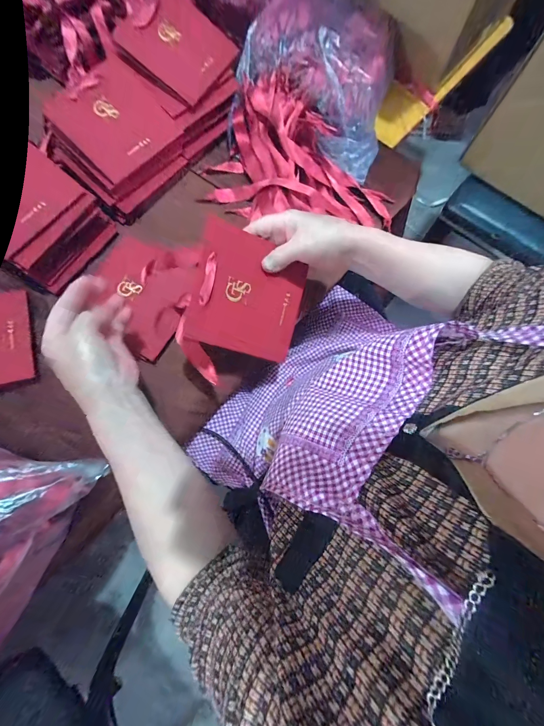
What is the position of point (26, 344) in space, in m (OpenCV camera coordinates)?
(-0.344, -0.026, 0.398)

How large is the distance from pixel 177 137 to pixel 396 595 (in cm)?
61.5

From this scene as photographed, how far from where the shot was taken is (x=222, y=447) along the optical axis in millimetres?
439

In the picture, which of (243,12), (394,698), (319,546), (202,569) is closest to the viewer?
(394,698)

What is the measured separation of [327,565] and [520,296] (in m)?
0.29

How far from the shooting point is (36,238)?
409 mm

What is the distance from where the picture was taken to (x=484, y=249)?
58.9 cm

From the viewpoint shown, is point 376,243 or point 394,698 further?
point 376,243

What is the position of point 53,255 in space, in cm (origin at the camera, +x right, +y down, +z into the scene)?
(-32.4, -15.9, 42.2)

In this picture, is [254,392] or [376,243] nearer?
[376,243]

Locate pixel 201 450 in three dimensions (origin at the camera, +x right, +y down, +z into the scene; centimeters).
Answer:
(-10.9, 13.6, 44.2)

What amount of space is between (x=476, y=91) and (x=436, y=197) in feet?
1.14

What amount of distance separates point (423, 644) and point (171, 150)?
0.62 metres

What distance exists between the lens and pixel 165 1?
17.09 inches

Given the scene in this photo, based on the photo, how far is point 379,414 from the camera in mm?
236

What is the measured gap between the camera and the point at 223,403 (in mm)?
452

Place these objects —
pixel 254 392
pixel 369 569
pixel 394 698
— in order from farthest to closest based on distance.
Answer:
pixel 254 392, pixel 369 569, pixel 394 698

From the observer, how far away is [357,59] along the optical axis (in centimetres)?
47.4

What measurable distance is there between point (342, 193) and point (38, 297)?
20.16 inches

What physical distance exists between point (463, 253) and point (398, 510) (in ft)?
1.14

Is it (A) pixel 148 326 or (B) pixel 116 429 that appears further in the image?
(A) pixel 148 326

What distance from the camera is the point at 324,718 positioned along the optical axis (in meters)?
0.12

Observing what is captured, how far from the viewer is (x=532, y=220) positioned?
54.2 centimetres
